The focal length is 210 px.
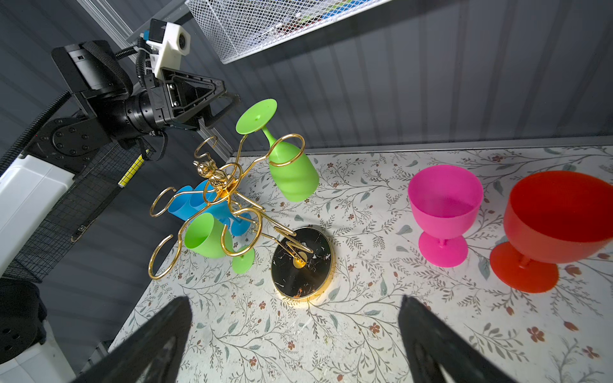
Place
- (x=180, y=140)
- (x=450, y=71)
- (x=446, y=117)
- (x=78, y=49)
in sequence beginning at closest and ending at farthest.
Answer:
(x=78, y=49) → (x=450, y=71) → (x=446, y=117) → (x=180, y=140)

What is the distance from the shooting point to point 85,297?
62.5cm

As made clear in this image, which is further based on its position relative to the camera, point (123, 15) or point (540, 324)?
point (123, 15)

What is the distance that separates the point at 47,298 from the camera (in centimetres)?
56.5

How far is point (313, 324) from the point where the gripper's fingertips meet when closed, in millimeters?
385

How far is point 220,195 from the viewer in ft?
1.004

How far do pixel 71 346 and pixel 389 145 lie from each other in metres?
1.052

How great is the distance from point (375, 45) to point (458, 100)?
0.205 metres

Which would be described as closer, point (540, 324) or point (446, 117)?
point (540, 324)

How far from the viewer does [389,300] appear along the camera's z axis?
1.269ft

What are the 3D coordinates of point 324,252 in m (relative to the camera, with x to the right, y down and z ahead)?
(0.064, 0.134, 0.470)

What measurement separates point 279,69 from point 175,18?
0.910 feet

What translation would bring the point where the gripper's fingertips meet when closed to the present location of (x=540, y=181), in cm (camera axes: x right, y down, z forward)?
(28.7, -5.6, 15.6)

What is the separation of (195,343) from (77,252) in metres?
0.430

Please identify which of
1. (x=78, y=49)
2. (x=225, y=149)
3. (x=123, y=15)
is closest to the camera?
(x=78, y=49)

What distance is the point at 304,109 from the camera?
63.2cm

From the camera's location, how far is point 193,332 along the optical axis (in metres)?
0.530

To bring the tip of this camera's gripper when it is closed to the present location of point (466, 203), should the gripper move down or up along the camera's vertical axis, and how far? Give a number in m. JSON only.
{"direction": "up", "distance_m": 0.028}

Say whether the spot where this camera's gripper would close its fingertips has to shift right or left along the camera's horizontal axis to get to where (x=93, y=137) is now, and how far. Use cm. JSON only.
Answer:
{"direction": "left", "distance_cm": 27.3}

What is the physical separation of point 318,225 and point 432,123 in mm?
358

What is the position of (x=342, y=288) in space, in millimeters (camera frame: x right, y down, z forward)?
(95, 193, 434)

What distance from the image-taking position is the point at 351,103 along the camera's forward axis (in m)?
0.554

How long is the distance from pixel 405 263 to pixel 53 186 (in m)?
0.553

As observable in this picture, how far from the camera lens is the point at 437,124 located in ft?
1.669

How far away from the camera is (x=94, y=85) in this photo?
28.7 cm

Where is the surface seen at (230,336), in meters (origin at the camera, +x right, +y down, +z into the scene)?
(-0.146, 0.317, 0.483)

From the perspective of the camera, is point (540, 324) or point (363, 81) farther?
point (363, 81)
